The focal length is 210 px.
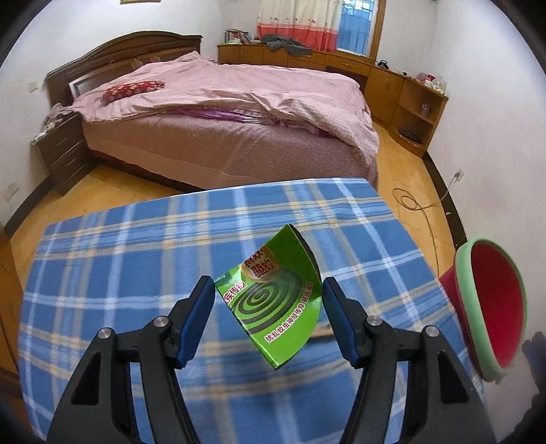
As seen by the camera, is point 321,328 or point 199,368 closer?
point 199,368

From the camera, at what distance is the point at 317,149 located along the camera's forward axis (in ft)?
2.088

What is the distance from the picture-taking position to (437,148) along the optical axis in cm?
145.3

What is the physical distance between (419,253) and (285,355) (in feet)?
0.766

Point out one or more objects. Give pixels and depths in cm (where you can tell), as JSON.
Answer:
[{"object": "blue plaid tablecloth", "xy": [137, 260], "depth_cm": 18.9}, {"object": "pink quilt", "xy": [233, 82], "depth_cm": 98.5}, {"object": "green mosquito-coil box", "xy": [278, 295], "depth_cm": 10.6}, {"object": "cable", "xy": [410, 202]}]

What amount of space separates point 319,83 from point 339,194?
48.86 inches

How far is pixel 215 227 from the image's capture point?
0.747ft

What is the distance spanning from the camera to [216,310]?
16.7 centimetres

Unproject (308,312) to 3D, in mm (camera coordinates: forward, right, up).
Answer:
(99, 19, -44)

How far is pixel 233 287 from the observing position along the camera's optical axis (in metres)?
0.114

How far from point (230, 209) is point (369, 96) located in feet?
9.348

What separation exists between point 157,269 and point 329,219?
0.201 metres

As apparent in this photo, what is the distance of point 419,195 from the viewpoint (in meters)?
1.302

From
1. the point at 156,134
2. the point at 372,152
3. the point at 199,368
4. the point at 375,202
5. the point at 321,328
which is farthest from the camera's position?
the point at 156,134

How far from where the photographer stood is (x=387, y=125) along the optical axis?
217.8 centimetres

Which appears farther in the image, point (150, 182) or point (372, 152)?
point (150, 182)

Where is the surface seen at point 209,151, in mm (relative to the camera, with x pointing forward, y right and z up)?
(768, -239, 293)

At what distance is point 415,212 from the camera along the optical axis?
45.58 inches
